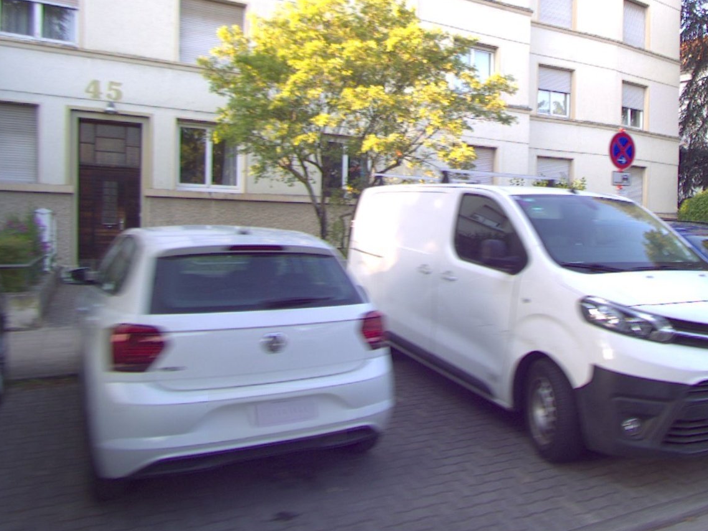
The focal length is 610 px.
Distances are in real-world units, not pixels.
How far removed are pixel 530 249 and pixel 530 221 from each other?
0.86ft

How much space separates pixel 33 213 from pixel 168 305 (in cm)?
997

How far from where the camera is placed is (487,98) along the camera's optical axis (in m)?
11.2

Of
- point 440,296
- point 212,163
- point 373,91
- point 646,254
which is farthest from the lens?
point 212,163

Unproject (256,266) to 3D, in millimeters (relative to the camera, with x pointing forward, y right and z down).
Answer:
(3726, -552, 4)

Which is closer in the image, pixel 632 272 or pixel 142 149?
pixel 632 272

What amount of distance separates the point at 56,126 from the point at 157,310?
517 inches

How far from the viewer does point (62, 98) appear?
14.7 metres

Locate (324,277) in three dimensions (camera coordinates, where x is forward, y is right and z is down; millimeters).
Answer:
(4073, -177, 73)

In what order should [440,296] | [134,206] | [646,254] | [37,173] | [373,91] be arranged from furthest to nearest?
[134,206]
[37,173]
[373,91]
[440,296]
[646,254]

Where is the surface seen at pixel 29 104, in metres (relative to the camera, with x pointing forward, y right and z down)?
(14.65, -7.06, -3.45)

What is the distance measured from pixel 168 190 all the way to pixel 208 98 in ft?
7.98

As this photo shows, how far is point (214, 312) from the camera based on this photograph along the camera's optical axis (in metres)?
3.36

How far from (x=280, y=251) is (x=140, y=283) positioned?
31.3 inches

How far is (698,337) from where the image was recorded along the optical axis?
139 inches

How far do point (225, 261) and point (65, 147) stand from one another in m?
12.8

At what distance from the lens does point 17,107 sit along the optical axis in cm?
1459

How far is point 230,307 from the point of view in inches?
138

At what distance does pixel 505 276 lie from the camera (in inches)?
169

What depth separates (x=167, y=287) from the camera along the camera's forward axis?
361 centimetres

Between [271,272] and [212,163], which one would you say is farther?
[212,163]

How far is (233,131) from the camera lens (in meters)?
11.7

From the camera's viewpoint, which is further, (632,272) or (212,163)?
(212,163)
